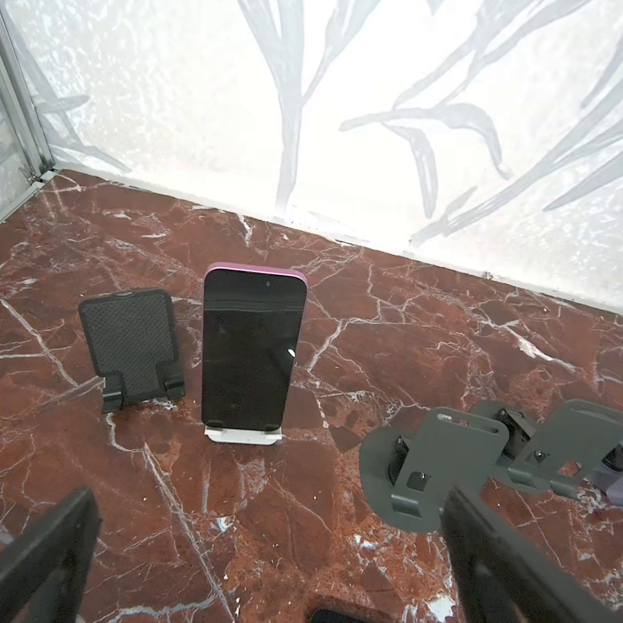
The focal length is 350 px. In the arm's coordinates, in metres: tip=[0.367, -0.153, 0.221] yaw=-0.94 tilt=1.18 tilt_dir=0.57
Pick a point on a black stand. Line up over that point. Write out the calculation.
Black stand: at (127, 346)
Spot straight below the gripper: (226, 587)
Error right in the image ≈ -0.095 m
Error up in the image ≈ 0.148 m
Image right, in the arm's axes = (cos(yaw), sin(yaw)) = (cos(-0.94), sin(-0.94)) = (0.590, -0.808)
Image up, in the arm's axes = (-sin(yaw), cos(yaw)) = (0.808, 0.590)
Move = error right × image right + error up × image up = -0.095 × (0.590, -0.808) + 0.148 × (0.808, 0.590) = (0.064, 0.164) m
Goal = tip + move = (0.367, -0.153) + (0.064, 0.164) = (0.431, 0.011) m
Distance to move = √(0.064² + 0.164²) = 0.176 m
Lined up before moving (within 0.02 m)? 0.176 ≥ 0.02, so no
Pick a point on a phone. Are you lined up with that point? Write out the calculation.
Phone: at (252, 351)
Spot straight below the gripper: (226, 587)
Error right in the image ≈ 0.005 m
Error up in the image ≈ 0.126 m
Image right, in the arm's axes = (cos(yaw), sin(yaw)) = (cos(-0.94), sin(-0.94)) = (0.590, -0.808)
Image up, in the arm's axes = (-sin(yaw), cos(yaw)) = (0.808, 0.590)
Move = error right × image right + error up × image up = 0.005 × (0.590, -0.808) + 0.126 × (0.808, 0.590) = (0.105, 0.070) m
Goal = tip + move = (0.367, -0.153) + (0.105, 0.070) = (0.472, -0.083) m
Distance to move = √(0.105² + 0.070²) = 0.126 m
Lined up (within 0.02 m)? 0.126 ≥ 0.02, so no
